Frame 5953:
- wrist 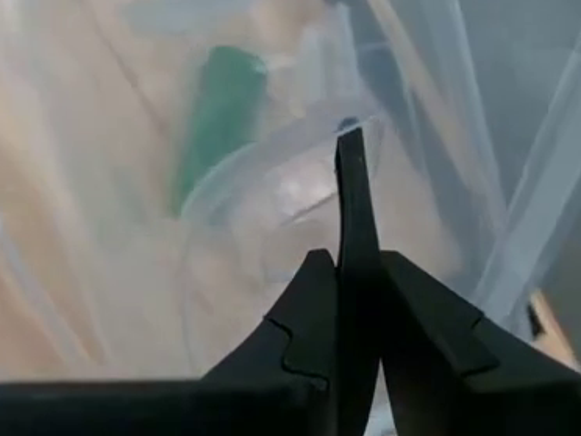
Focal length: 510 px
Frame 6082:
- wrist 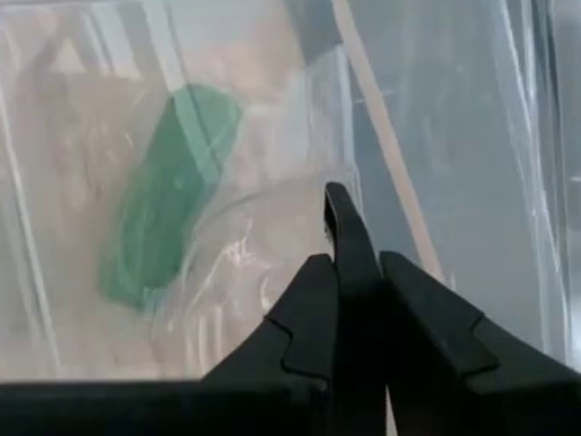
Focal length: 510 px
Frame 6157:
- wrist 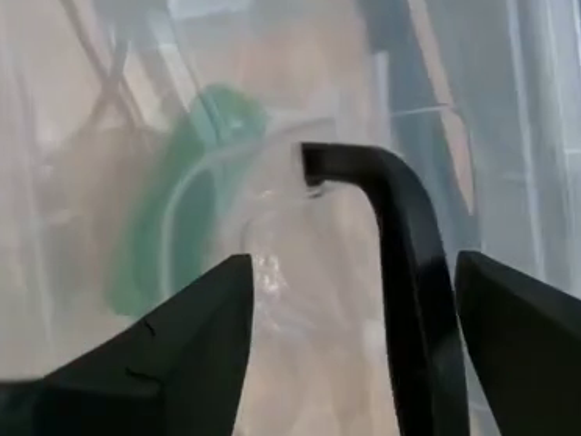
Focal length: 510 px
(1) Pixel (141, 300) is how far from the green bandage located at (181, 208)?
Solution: Roughly 52 millimeters.
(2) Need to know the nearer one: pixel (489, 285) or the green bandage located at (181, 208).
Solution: Pixel (489, 285).
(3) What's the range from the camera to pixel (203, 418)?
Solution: Roughly 75 millimeters.
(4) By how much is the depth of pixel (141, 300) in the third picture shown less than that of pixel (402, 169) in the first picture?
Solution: 125 millimeters.
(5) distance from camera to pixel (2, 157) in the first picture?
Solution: Roughly 332 millimeters.
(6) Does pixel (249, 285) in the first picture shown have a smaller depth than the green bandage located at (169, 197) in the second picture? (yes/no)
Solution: No.
